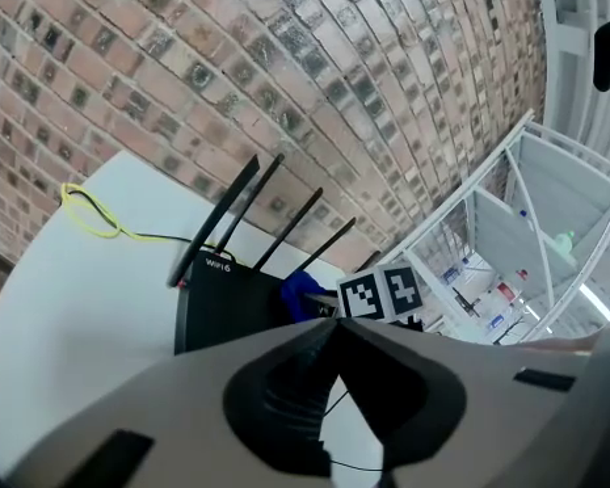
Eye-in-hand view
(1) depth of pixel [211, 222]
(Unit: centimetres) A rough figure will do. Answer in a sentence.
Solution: Along the camera's viewing axis, pixel [211, 222] is 22 cm out.
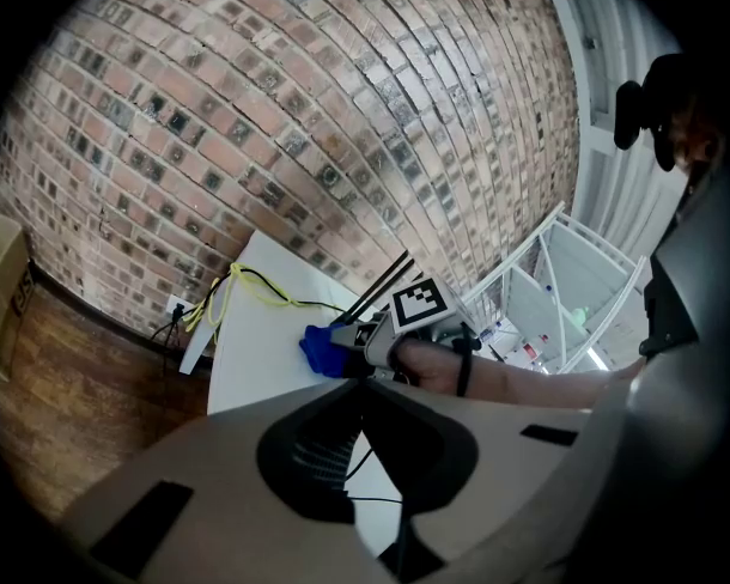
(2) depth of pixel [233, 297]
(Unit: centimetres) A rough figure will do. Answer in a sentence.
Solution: Along the camera's viewing axis, pixel [233, 297] is 23 cm out.
